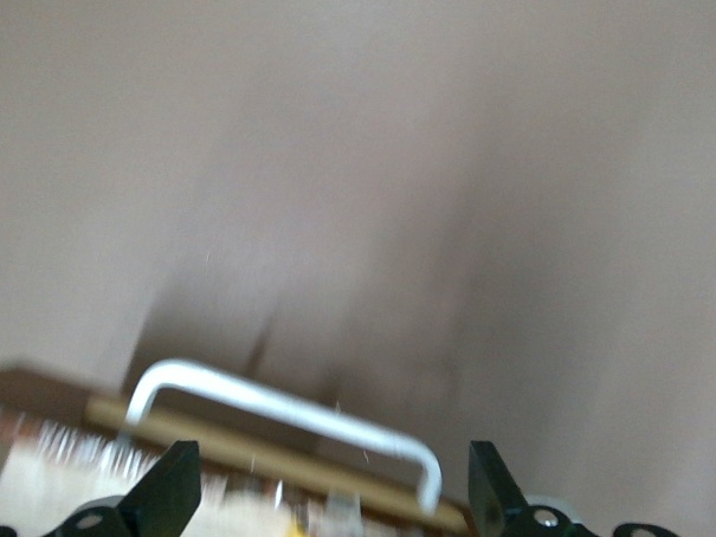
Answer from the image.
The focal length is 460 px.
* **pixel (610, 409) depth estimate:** 416 millimetres.
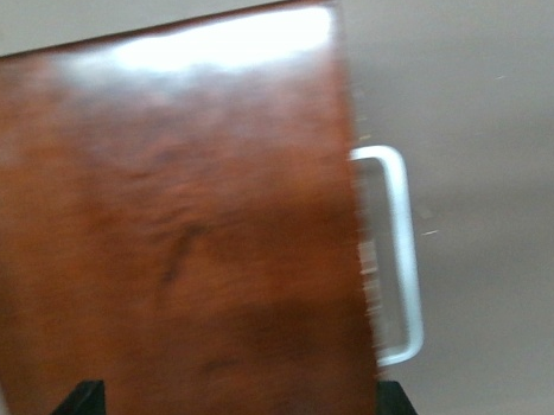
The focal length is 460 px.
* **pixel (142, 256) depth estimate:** 277 millimetres.
